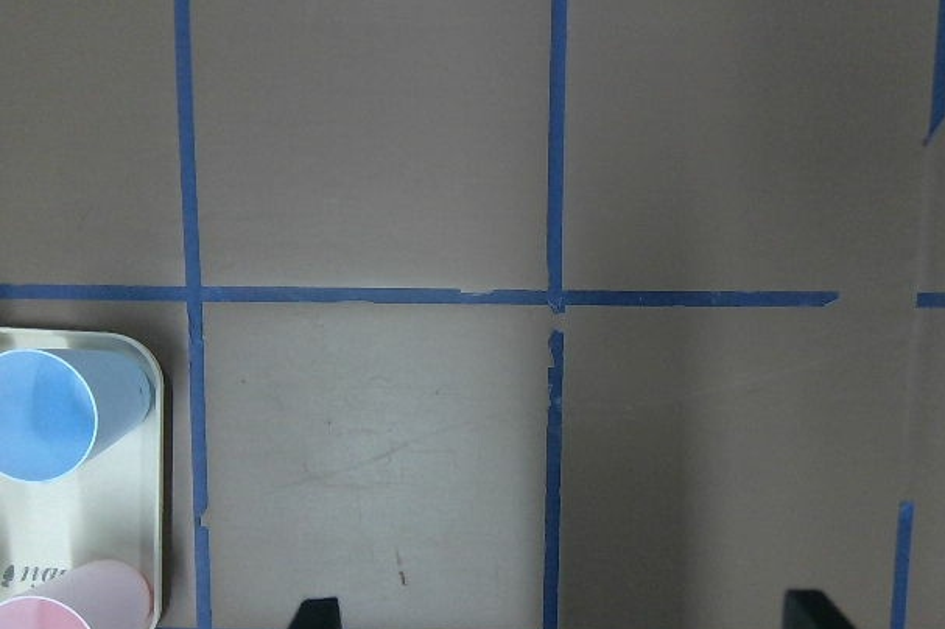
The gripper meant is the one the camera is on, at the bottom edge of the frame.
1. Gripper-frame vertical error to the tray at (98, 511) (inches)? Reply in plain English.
Move the gripper 3.6 inches down.
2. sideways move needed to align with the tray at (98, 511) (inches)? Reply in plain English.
Close to 11.5 inches left.
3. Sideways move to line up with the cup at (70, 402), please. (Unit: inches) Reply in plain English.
11.5 inches left, roughly.
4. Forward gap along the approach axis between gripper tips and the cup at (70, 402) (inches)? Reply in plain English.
The cup at (70, 402): 11.8 inches.
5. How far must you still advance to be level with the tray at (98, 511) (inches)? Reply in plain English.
I'd say 12.8 inches.
